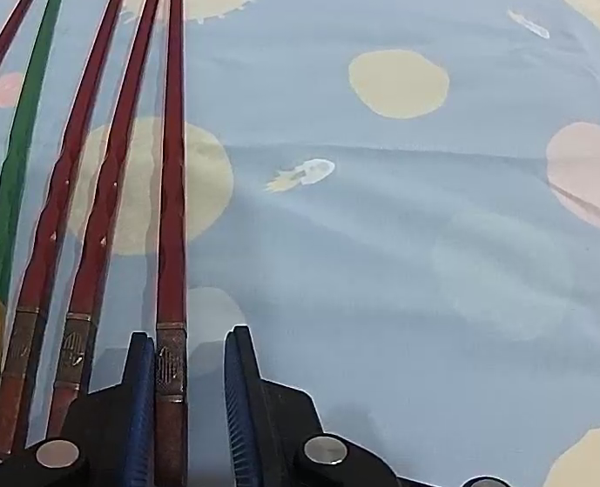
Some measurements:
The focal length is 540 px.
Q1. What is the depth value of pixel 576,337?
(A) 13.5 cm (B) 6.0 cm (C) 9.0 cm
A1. (A)

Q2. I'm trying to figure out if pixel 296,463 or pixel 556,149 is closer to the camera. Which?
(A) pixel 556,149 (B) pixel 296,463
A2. (B)

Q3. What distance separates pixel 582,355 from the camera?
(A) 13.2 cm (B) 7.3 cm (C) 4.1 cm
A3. (A)

